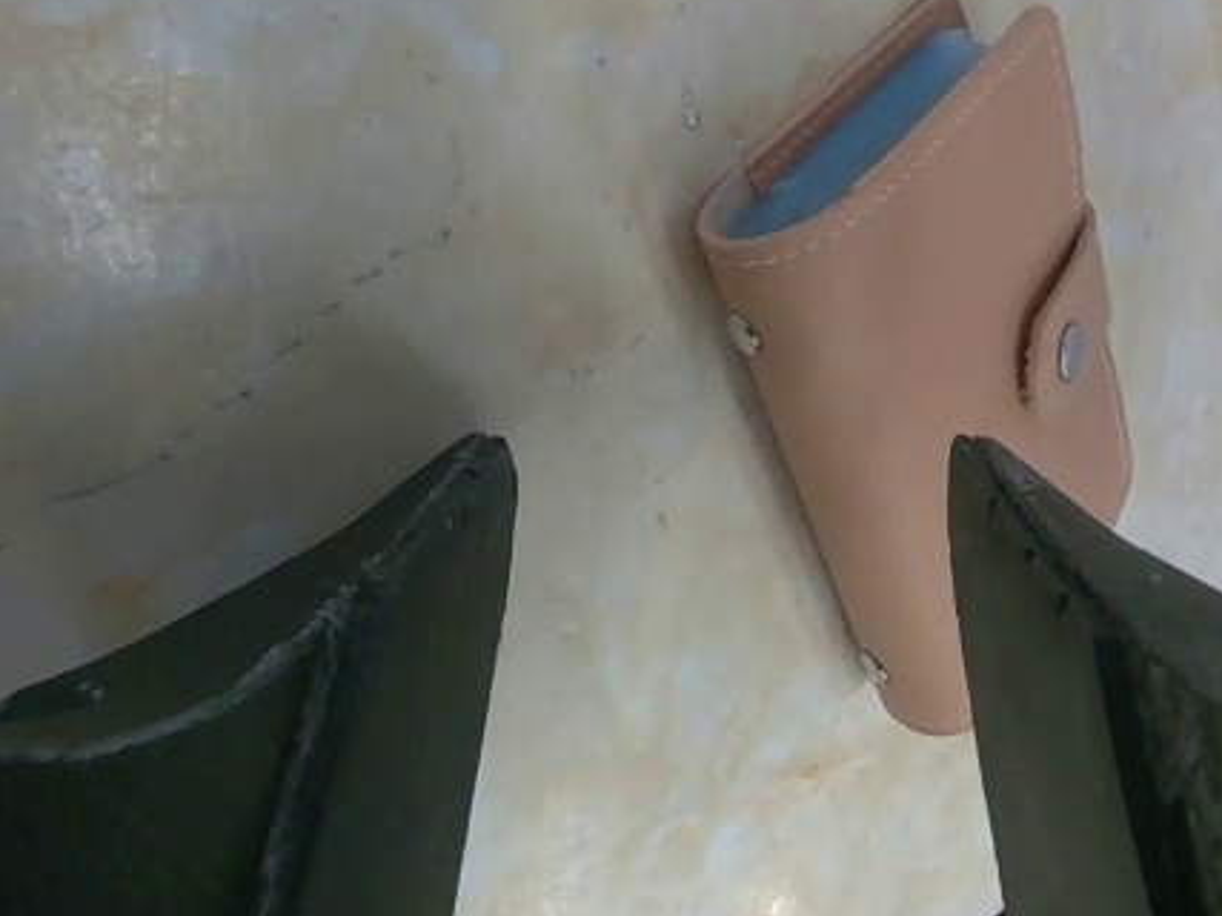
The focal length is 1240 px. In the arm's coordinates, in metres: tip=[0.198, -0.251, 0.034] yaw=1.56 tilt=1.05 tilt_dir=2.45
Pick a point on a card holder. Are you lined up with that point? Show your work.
Card holder: pixel (920, 301)
Going straight down, the gripper lands at: (588, 428)
Gap right in the image ~ 0.041 m
Gap up in the image ~ 0.015 m
Image right, in the arm's axes = (cos(yaw), sin(yaw)) = (cos(1.56), sin(1.56)) = (0.011, 1.000)
Image up, in the arm's axes = (-sin(yaw), cos(yaw)) = (-1.000, 0.011)
Move = gap right * image right + gap up * image up = 0.041 * (0.011, 1.000) + 0.015 * (-1.000, 0.011) = (-0.015, 0.041) m
Target = tip + move = (0.198, -0.251) + (-0.015, 0.041) = (0.183, -0.210) m
Length of the move = sqrt((-0.015)**2 + 0.041**2) = 0.044 m
Lined up (within 0.02 m)? 0.044 >= 0.02, so no
